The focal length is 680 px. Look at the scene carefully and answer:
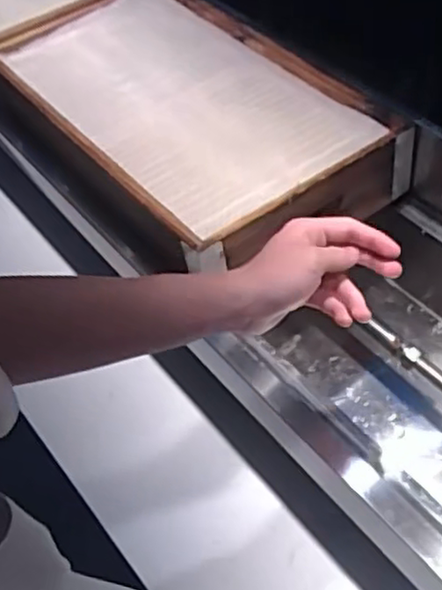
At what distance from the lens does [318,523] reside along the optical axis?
0.679 meters

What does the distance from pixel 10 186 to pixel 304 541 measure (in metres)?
0.712

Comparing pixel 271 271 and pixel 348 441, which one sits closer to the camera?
pixel 271 271

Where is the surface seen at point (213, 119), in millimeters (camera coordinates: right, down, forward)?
(-5, -220, 928)

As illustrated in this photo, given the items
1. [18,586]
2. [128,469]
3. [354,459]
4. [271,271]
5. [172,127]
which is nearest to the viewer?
[18,586]

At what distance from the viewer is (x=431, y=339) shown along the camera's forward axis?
0.877 metres

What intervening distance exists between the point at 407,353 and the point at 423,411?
9.9cm

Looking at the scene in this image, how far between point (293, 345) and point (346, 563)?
0.322m

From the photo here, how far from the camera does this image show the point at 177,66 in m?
1.003

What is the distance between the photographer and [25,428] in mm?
791

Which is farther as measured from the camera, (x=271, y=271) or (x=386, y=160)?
(x=386, y=160)

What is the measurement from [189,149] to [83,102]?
188mm

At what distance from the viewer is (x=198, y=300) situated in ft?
1.684

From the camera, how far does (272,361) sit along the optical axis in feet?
2.382

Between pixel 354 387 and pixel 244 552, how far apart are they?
251mm

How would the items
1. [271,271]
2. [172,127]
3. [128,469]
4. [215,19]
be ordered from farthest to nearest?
[215,19]
[172,127]
[128,469]
[271,271]

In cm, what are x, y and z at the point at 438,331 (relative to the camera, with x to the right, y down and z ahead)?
(29.0, 4.9, 88.8)

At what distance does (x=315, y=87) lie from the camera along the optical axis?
3.003 ft

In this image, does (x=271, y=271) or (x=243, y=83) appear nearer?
(x=271, y=271)

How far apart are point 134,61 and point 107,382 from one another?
18.36 inches

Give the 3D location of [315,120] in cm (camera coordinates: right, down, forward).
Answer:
(12.0, -21.1, 88.0)

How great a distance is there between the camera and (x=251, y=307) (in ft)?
1.680

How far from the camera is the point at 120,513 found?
744mm
